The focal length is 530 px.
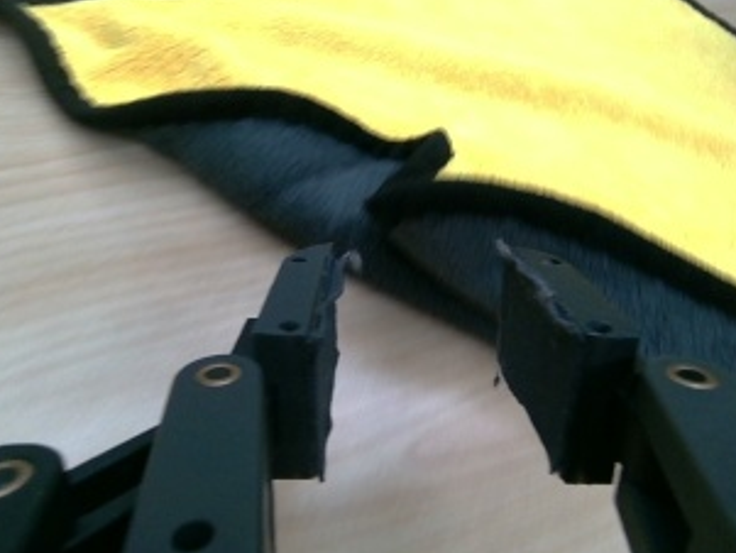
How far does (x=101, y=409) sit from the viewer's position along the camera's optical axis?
0.421 feet

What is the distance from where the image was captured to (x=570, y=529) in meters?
0.136

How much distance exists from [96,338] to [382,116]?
0.438ft

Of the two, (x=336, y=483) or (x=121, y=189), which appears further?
(x=121, y=189)

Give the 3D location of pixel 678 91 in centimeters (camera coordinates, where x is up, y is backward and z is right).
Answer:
(9.6, -27.4, 16.1)

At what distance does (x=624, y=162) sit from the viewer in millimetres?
227

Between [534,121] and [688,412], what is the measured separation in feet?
0.625

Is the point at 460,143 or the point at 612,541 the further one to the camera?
the point at 460,143

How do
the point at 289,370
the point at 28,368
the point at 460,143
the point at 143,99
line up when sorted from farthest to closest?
the point at 460,143
the point at 143,99
the point at 28,368
the point at 289,370

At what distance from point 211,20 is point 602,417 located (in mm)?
219

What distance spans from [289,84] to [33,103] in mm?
90

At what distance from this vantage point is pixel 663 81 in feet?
0.913

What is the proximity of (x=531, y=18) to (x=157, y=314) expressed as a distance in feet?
0.834

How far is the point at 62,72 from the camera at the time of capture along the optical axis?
0.606 feet

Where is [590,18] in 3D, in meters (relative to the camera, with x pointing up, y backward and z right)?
(0.148, -0.304, 0.128)

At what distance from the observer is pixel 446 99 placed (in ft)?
0.749

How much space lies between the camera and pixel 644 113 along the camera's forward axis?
0.247 metres

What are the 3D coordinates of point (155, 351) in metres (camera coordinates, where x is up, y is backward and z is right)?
(-0.020, -0.139, -0.056)

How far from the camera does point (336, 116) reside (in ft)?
0.608

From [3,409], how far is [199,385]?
85mm

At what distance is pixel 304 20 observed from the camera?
0.242 meters

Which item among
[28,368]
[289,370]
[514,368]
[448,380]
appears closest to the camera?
[289,370]

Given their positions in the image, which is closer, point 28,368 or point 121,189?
point 28,368
